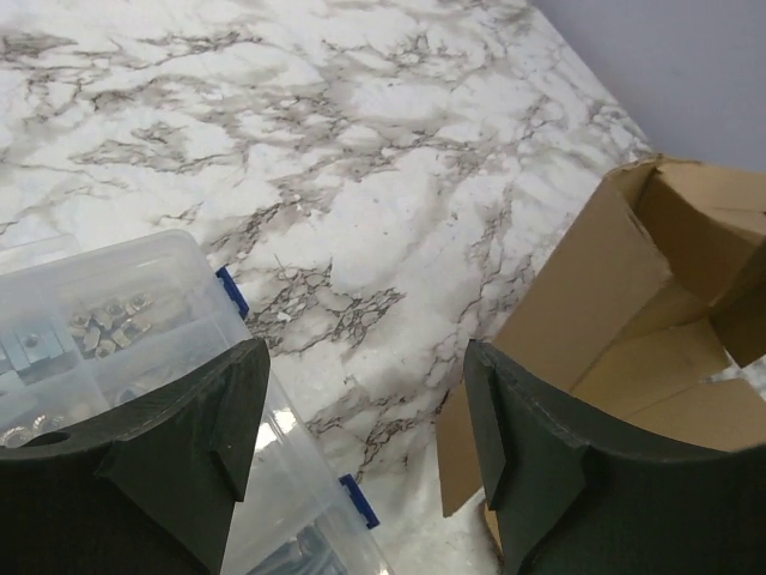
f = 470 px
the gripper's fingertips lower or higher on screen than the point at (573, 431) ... higher
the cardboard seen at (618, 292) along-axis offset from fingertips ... 3 centimetres
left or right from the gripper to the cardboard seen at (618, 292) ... right
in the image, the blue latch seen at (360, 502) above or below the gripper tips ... below
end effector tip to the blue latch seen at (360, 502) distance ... 10 centimetres
